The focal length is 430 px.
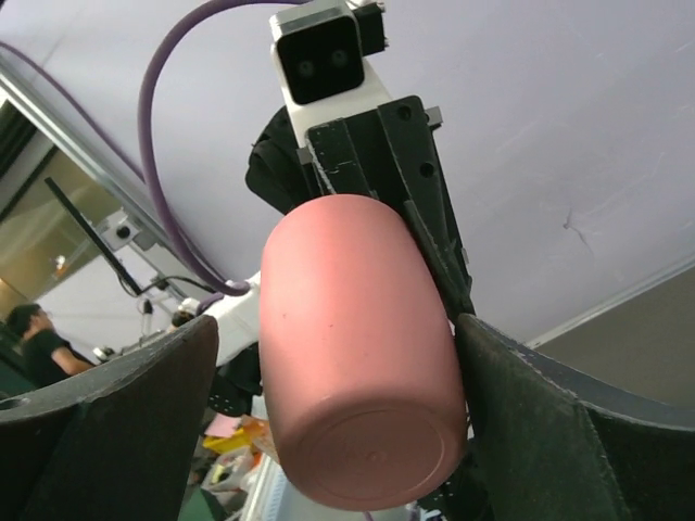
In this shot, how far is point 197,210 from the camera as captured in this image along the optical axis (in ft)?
2.47

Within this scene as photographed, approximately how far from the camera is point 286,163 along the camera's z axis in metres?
0.29

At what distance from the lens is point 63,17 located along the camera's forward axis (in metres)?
0.63

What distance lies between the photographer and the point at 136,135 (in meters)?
0.70

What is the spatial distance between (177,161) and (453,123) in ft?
1.49

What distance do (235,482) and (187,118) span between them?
6.510ft

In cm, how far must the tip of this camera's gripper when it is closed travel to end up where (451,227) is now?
10.2

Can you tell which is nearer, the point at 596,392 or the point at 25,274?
the point at 596,392

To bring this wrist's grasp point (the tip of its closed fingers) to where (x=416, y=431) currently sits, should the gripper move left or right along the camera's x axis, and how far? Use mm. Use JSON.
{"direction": "right", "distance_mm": 22}

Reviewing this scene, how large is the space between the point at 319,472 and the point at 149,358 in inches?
2.14

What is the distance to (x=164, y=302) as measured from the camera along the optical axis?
10.977 ft

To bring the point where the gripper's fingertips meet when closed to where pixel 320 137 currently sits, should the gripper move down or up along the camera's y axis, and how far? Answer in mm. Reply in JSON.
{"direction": "up", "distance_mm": 82}

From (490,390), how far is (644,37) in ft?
2.12

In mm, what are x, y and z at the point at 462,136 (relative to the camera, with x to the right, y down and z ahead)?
(173, -193, 641)

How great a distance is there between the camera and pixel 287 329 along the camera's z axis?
5.01 inches

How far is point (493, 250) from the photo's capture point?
71.9 cm

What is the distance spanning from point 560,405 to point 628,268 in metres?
0.75

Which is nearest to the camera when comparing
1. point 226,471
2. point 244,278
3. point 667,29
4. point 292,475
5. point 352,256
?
point 292,475

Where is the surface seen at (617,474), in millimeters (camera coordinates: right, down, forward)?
(40, 31, 62)

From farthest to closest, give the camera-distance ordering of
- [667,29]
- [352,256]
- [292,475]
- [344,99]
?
[667,29], [344,99], [352,256], [292,475]

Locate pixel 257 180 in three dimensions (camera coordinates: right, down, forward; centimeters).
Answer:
(-6.6, -6.2, 31.5)

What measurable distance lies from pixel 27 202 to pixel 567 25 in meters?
3.43

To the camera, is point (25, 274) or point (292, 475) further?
point (25, 274)

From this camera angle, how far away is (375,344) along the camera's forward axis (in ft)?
0.37

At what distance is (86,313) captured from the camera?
11.251ft

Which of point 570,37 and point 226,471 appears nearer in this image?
point 570,37

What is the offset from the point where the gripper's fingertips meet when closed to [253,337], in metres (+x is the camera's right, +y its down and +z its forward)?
(-0.093, 0.055, 0.289)
